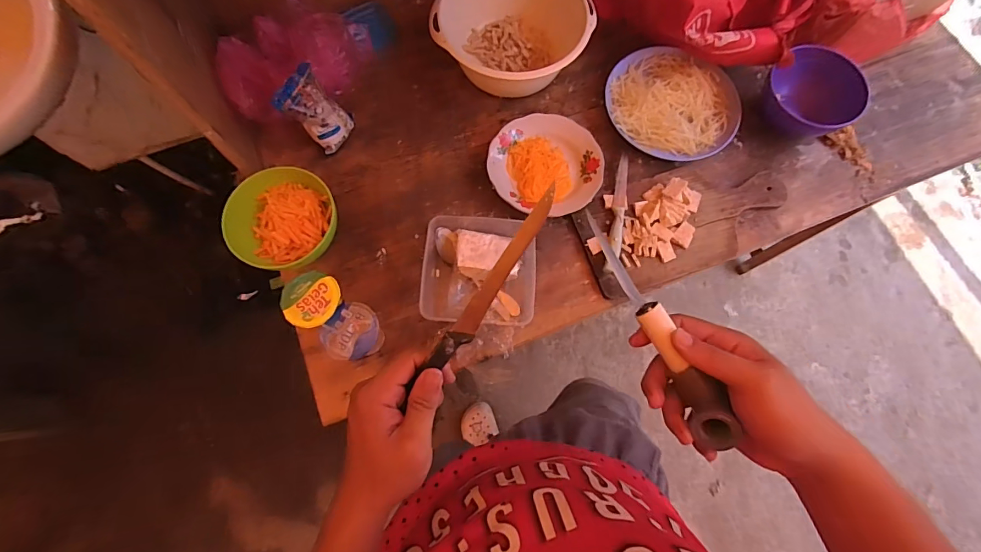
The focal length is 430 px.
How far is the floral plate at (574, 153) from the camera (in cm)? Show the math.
Endpoints: (485, 164), (604, 164)
Actual size ~ 19.1 cm
Apparent size = 604 - 485 = 119 px
Depth = focal length * actual size / apparent size = 430 * 19.1 / 119 = 69.0 cm
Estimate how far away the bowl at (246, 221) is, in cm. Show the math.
Endpoints: (221, 218), (337, 218)
Actual size ~ 17.1 cm
Apparent size = 337 - 221 = 116 px
Depth = focal length * actual size / apparent size = 430 * 17.1 / 116 = 63.4 cm
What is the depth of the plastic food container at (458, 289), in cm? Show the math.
Endpoints: (420, 272), (537, 272)
Actual size ~ 17.0 cm
Apparent size = 537 - 420 = 117 px
Depth = focal length * actual size / apparent size = 430 * 17.0 / 117 = 62.5 cm
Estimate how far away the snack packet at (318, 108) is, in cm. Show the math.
Endpoints: (285, 80), (348, 138)
Actual size ~ 13.0 cm
Apparent size = sqrt((348 - 285)**2 + (138 - 80)**2) = 86 px
Depth = focal length * actual size / apparent size = 430 * 13.0 / 86 = 65.0 cm
